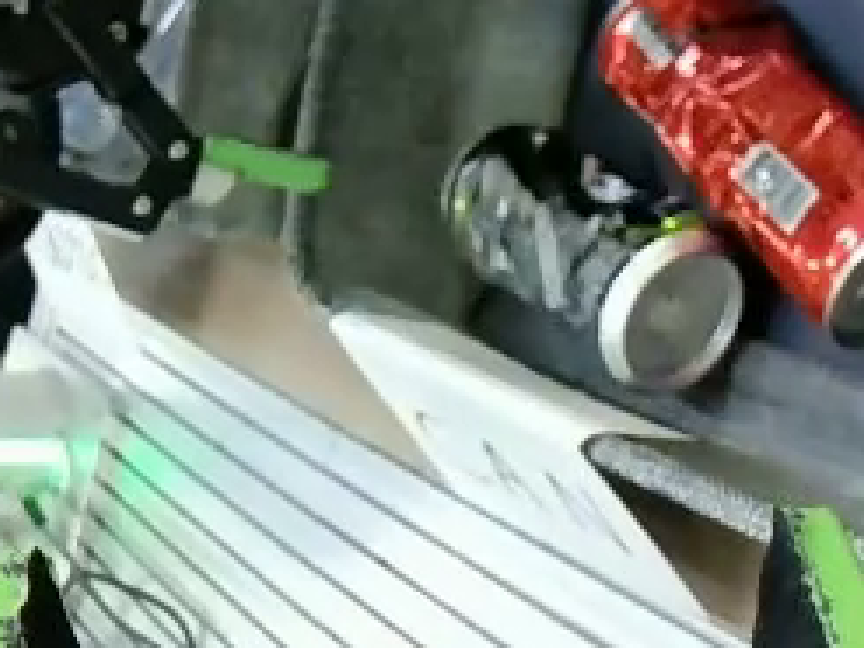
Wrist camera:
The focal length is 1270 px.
Query: Which direction, right or left as seen in the image, should the red can at (858, 236) be nudged to get it closer to the dark can at (603, 253)?
Result: left
Query: Trading the positions of the dark can at (603, 253) and the red can at (858, 236), which of them, the dark can at (603, 253) or the red can at (858, 236), moves to the right?
Result: the dark can
